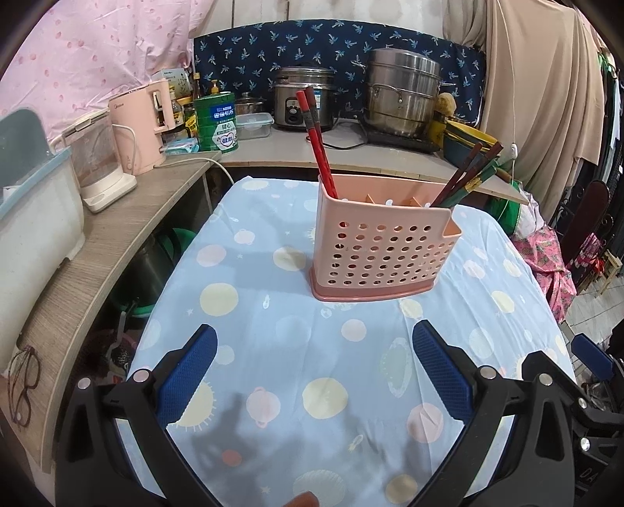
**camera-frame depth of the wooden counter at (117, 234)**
It's about 31.7 centimetres away.

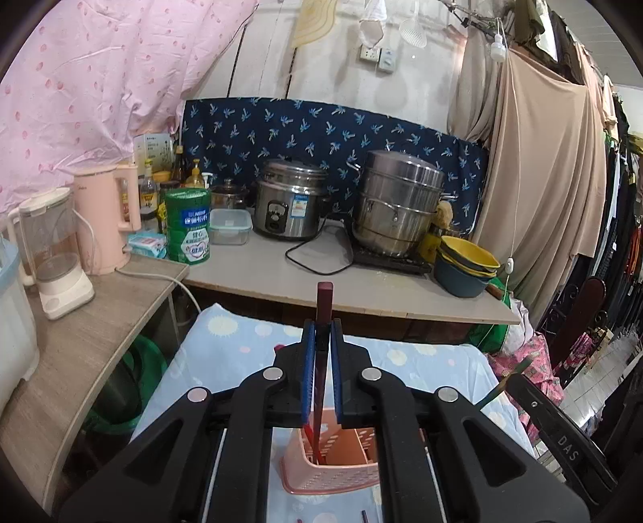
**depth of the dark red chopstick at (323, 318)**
It's about 11.6 centimetres away.

